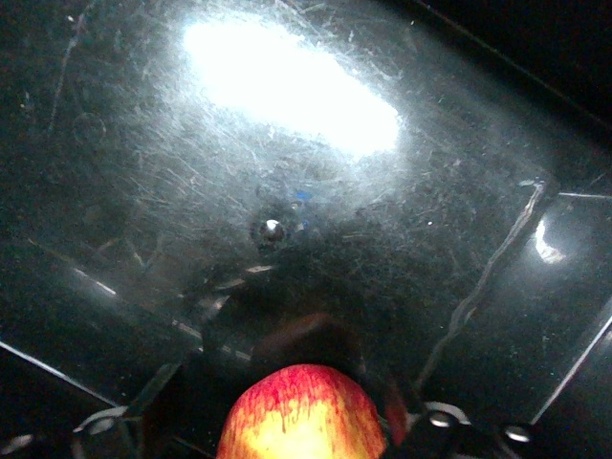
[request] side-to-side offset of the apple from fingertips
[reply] right 1.0 cm
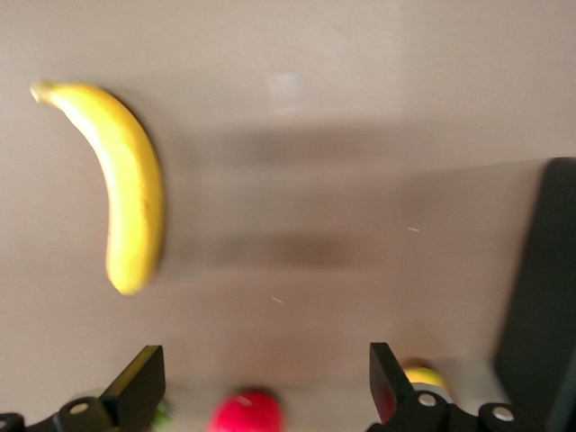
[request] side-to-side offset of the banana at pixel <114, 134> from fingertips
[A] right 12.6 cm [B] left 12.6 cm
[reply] B
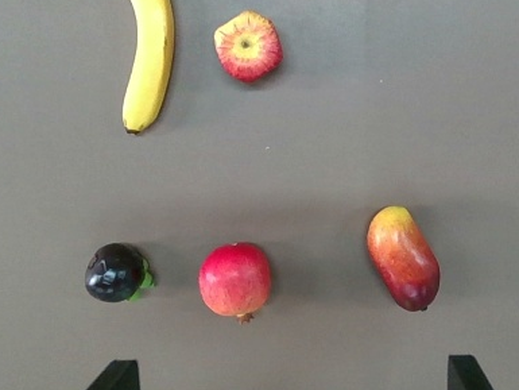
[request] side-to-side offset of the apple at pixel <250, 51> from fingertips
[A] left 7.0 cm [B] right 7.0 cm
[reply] A
